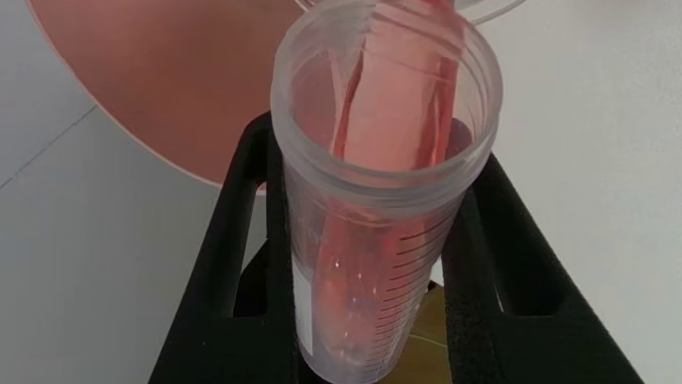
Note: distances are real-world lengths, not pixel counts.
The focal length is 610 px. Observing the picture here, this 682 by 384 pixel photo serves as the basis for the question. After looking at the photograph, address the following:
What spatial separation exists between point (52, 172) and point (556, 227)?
0.329 meters

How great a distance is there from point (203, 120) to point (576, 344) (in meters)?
0.231

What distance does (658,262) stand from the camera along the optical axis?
0.278 m

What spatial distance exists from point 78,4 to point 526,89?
0.634 feet

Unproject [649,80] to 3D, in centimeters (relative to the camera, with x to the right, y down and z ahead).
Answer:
(10.9, -4.0, 21.7)

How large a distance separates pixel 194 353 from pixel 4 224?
0.381m

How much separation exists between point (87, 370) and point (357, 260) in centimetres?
54.1

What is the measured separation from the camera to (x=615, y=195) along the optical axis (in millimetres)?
263

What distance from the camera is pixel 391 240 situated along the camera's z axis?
0.339 feet

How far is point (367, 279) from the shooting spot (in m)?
0.115

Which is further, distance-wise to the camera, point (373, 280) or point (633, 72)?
point (633, 72)

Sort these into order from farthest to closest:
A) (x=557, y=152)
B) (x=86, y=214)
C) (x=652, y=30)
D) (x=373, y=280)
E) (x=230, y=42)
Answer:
(x=86, y=214)
(x=230, y=42)
(x=557, y=152)
(x=652, y=30)
(x=373, y=280)

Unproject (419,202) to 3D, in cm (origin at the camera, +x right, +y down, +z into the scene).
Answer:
(1.2, 0.2, 9.4)

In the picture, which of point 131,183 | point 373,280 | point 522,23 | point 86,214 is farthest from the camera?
point 131,183

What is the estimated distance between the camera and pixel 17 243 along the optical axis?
414 millimetres

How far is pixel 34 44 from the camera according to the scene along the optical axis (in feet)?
1.134

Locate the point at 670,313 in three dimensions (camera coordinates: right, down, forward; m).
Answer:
(0.155, 0.057, 0.297)

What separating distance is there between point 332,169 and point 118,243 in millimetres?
487

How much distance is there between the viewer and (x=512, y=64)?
24.1 cm

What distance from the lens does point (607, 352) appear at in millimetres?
75

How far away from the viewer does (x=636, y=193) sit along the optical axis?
0.256 m

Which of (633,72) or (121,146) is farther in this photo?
(121,146)

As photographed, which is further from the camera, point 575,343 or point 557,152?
point 557,152
